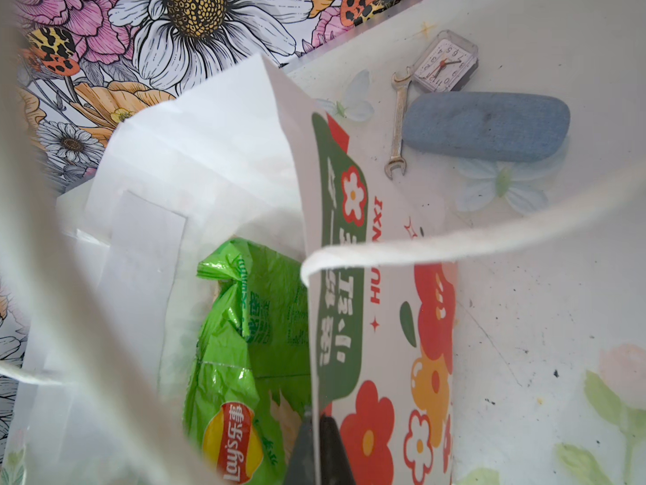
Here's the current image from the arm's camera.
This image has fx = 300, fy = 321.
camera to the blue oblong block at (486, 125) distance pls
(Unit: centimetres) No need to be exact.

The blue oblong block at (486, 125) lies at roughly 30cm from the camera.

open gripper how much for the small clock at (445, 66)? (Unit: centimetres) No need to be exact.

Measured across, the small clock at (445, 66) comes to 6cm.

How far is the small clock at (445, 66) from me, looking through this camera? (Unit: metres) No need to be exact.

The small clock at (445, 66) lies at roughly 0.35m from the camera.

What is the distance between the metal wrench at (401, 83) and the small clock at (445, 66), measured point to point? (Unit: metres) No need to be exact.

The small clock at (445, 66) lies at a distance from the metal wrench at (401, 83) of about 0.06m.

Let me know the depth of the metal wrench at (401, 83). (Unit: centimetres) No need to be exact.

The metal wrench at (401, 83) is at a depth of 40cm.

